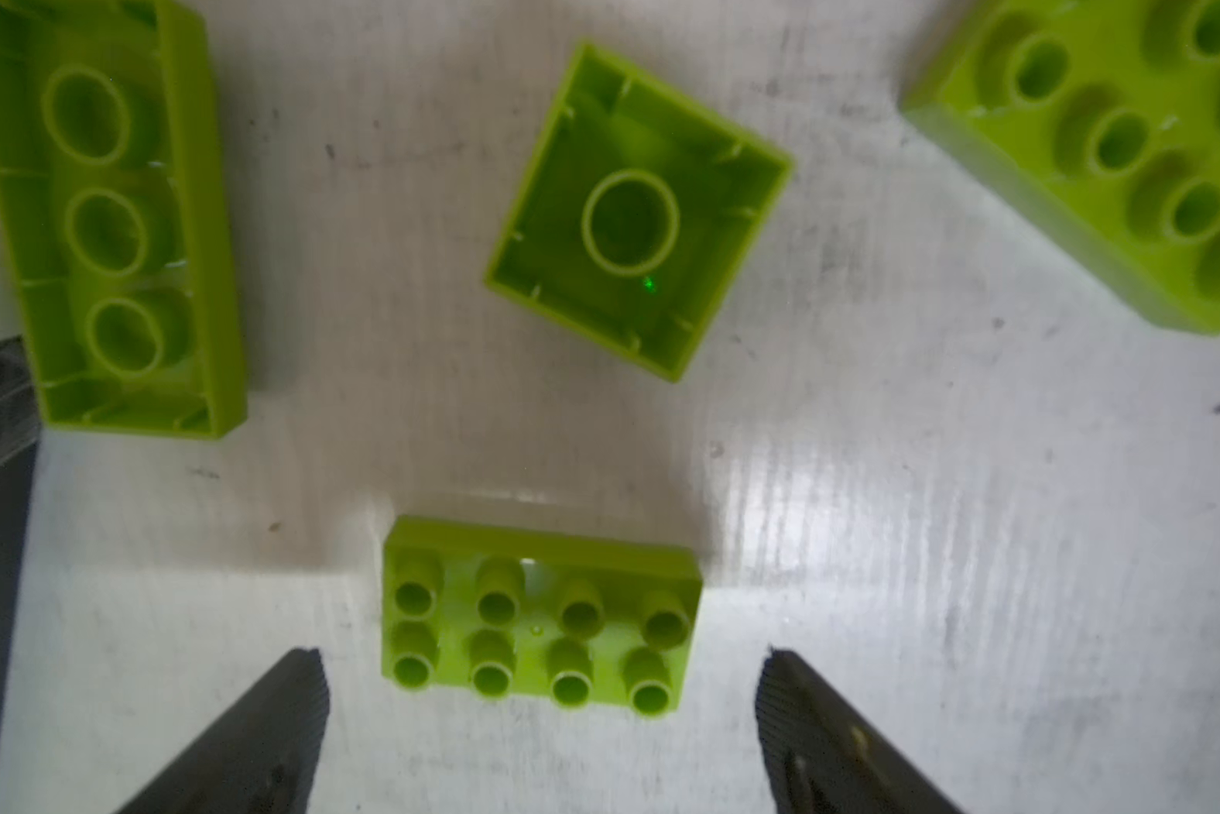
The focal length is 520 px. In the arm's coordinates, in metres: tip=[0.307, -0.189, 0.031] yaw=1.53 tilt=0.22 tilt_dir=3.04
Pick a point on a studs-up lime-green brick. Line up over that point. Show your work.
Studs-up lime-green brick: at (539, 616)
Going straight down, the gripper lands at: (540, 644)
Error right in the image ≈ 0.000 m
Error up in the image ≈ 0.006 m
Image right, in the arm's axes = (cos(yaw), sin(yaw)) = (cos(1.53), sin(1.53)) = (0.041, 0.999)
Image up, in the arm's axes = (-sin(yaw), cos(yaw)) = (-0.999, 0.041)
Move = error right × image right + error up × image up = 0.000 × (0.041, 0.999) + 0.006 × (-0.999, 0.041) = (-0.006, 0.000) m
Goal = tip + move = (0.307, -0.189) + (-0.006, 0.000) = (0.301, -0.189) m
Distance to move = √((-0.006)² + 0.000²) = 0.006 m
Already lined up (within 0.02 m)? 0.006 < 0.02, so yes
